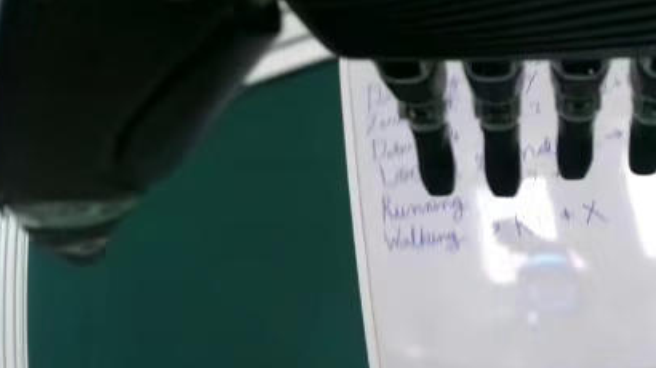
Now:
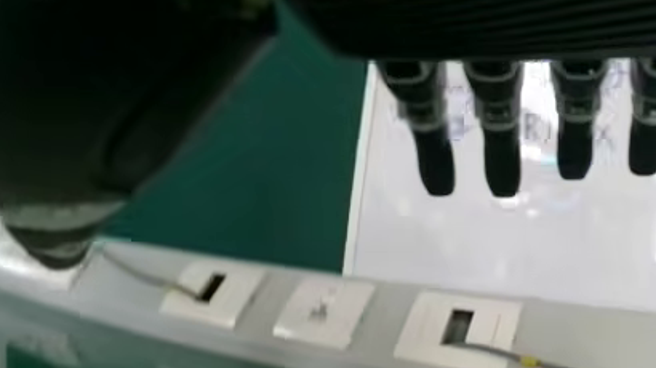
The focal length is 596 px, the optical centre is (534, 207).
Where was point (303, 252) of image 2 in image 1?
out of view
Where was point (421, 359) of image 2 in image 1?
out of view
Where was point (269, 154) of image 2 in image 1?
[273, 316]
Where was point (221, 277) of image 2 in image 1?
out of view
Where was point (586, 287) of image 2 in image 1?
[619, 359]
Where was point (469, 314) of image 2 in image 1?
out of view
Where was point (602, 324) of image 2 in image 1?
out of view
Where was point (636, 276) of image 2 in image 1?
out of view
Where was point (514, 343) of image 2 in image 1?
out of view
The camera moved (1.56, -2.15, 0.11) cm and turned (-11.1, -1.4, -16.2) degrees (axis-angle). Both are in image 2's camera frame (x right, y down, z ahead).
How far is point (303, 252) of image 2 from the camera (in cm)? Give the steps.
Same point in image 1: out of view, so can't triangulate
Estimated depth ≈ 57.6 cm
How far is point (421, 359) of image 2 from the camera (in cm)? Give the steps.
Same point in image 1: out of view, so can't triangulate
Estimated depth ≈ 49.5 cm
